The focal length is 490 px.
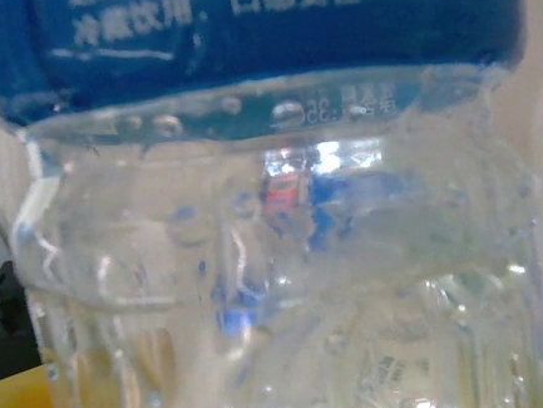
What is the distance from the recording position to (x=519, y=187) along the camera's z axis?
0.634ft

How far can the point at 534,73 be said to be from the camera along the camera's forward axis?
0.667 feet

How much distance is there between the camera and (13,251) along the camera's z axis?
42.2 centimetres

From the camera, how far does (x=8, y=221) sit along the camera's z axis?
456mm

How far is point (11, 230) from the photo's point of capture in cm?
45.0

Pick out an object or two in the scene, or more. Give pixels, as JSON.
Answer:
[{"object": "blue-labelled clear bottle", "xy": [282, 261]}]

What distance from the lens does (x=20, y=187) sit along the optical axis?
0.450 metres

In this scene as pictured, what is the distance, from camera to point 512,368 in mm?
76

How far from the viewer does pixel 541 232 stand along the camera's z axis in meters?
0.194
